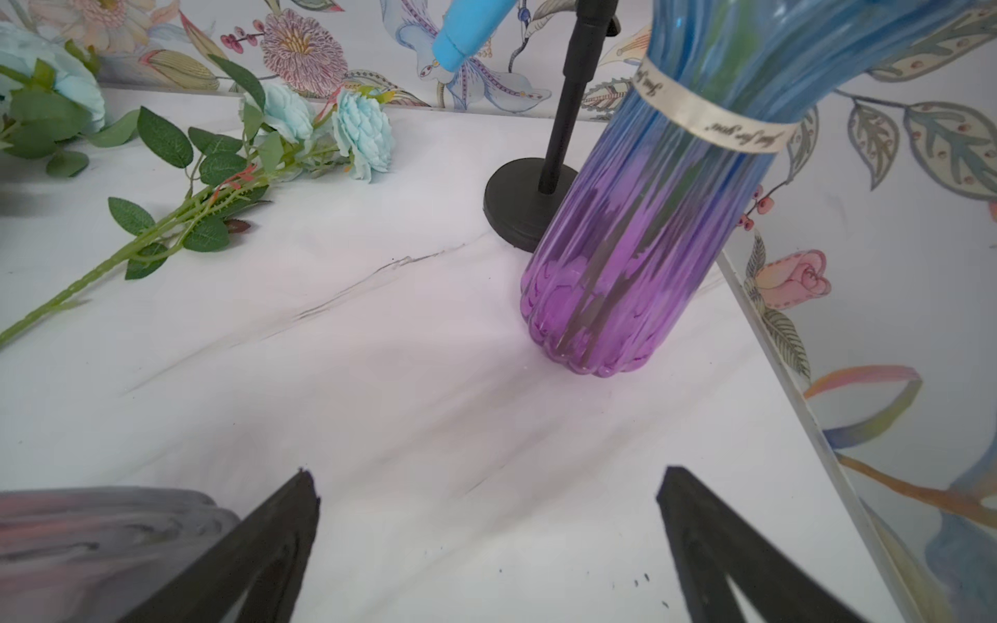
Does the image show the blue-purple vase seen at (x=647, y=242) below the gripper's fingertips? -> No.
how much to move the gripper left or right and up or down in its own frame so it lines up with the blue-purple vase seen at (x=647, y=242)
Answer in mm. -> 79mm to the right, then 34mm up.
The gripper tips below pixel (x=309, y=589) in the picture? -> No.
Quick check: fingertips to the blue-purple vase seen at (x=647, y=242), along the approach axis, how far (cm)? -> About 10.5cm.
